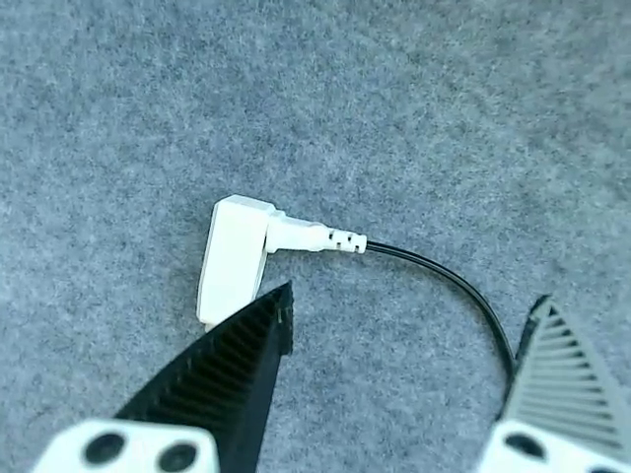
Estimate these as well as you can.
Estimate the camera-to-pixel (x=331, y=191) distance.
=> Close to 18.1 cm.
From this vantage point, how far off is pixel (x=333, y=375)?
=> Estimated at 19.3 cm.
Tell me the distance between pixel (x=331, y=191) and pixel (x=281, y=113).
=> approx 3.7 cm
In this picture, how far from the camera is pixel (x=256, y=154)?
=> Close to 18.3 cm.
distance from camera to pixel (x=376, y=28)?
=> 16.8 cm, roughly.
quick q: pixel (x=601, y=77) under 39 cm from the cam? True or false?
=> true
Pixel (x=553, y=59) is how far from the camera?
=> It's roughly 16.2 cm from the lens.
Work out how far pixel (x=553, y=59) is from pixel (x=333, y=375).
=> Around 15.0 cm.
